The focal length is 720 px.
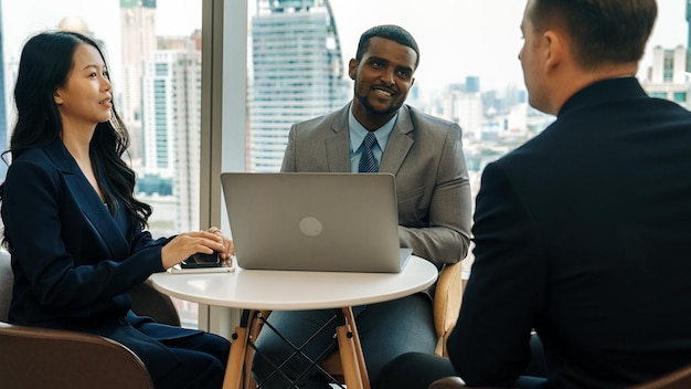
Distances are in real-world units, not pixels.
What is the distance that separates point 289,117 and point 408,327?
4.19ft

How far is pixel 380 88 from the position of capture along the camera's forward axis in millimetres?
2564

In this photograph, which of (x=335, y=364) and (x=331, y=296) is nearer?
(x=331, y=296)

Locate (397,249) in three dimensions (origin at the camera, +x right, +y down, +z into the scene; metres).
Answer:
(0.14, 0.15, 1.92)

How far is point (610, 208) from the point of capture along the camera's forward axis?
1.25 m

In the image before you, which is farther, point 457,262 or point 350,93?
point 350,93

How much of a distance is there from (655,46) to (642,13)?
57.4 inches

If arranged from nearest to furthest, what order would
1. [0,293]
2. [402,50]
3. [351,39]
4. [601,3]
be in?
[601,3] < [0,293] < [402,50] < [351,39]

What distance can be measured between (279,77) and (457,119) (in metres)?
0.81

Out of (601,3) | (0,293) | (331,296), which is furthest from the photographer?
(0,293)

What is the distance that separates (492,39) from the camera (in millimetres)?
2863

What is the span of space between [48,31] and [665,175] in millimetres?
1773

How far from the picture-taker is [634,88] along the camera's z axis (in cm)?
137

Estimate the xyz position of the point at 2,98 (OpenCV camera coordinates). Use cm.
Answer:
(-168, -47, 354)

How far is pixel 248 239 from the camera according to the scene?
196 cm

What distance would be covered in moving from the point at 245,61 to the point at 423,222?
117 cm

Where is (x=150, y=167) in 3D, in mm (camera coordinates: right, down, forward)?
(-923, -128, 3414)

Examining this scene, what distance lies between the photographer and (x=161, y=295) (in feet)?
7.87

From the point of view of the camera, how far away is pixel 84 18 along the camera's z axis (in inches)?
132

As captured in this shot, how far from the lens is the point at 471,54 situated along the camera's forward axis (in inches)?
114

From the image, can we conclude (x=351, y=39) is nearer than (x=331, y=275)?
No

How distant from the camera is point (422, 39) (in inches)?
116

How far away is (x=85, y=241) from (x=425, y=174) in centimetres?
116
